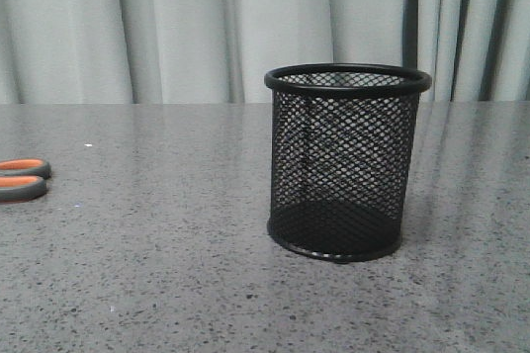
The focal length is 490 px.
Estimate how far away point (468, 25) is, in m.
0.665
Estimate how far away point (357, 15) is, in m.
0.673
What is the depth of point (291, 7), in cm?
61.9
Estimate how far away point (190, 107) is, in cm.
67.6
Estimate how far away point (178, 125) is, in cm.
68.3
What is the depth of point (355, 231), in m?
0.263
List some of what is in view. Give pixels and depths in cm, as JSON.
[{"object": "black mesh pen cup", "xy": [342, 155], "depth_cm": 24.9}]
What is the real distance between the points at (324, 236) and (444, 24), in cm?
52.3
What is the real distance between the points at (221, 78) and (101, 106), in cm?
17.1
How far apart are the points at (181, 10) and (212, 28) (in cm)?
4.6
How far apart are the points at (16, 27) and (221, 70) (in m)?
0.294
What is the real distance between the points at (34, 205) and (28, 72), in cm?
42.7
